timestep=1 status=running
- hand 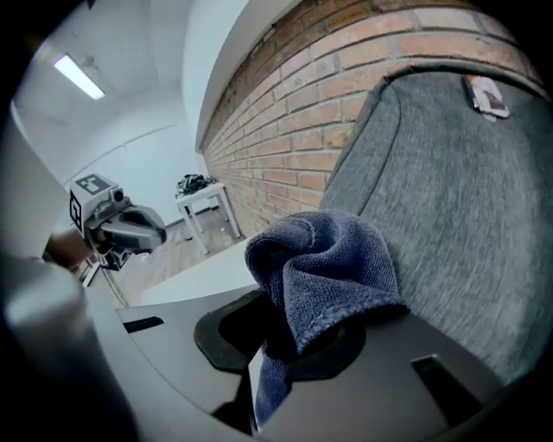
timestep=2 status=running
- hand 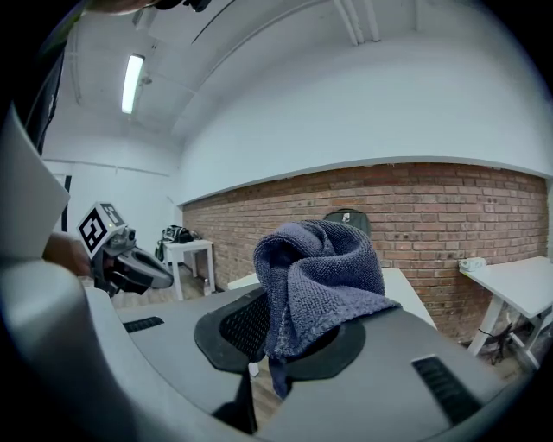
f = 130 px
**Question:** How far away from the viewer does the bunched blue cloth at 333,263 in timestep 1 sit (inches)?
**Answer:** ~3.2 in

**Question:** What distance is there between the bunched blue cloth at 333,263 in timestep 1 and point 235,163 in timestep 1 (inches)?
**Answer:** ~38.8 in

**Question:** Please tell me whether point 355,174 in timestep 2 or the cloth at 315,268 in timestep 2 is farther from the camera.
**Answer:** Point 355,174 in timestep 2

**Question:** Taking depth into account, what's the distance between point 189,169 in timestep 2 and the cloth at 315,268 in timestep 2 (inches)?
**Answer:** ~118.4 in

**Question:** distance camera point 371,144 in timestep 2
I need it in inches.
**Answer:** ~24.9 in

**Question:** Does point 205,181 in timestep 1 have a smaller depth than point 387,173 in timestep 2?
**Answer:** No

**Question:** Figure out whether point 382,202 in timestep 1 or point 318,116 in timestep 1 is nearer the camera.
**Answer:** Point 382,202 in timestep 1

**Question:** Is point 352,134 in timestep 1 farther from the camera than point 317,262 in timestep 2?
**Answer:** Yes

